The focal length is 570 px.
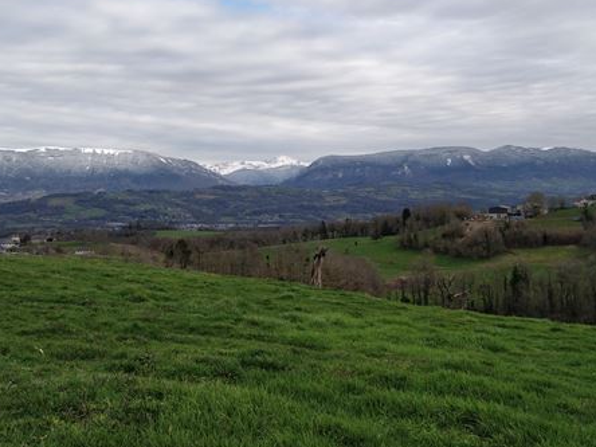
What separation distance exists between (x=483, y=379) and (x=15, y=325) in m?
11.2

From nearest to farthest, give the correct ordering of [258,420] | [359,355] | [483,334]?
1. [258,420]
2. [359,355]
3. [483,334]

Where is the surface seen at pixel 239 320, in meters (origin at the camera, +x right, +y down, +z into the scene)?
(-1.78, 2.93, 17.13)

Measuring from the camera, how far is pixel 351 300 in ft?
83.0

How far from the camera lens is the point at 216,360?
36.5 feet

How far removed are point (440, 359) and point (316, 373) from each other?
152 inches

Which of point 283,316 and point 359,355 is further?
point 283,316

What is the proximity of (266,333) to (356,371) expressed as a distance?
481 cm

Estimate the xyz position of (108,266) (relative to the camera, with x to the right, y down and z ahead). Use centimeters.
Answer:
(-989, 225, 2896)

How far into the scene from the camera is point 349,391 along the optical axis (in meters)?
9.80

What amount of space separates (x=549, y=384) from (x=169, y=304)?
38.5ft

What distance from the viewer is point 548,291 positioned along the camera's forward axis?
73490 mm

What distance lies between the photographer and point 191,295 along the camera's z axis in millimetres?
21482

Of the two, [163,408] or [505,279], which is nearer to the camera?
[163,408]

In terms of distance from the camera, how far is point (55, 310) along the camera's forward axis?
16.4 m

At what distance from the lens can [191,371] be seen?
411 inches

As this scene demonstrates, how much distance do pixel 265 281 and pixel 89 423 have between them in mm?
21971

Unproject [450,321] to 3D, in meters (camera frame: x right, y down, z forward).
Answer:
(5.69, 3.69, 21.91)

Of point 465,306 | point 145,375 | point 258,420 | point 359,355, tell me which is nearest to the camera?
point 258,420

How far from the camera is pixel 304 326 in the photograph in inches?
671

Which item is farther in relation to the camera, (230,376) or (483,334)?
(483,334)

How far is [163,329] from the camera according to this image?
15.1 meters

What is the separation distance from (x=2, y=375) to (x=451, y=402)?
7662mm
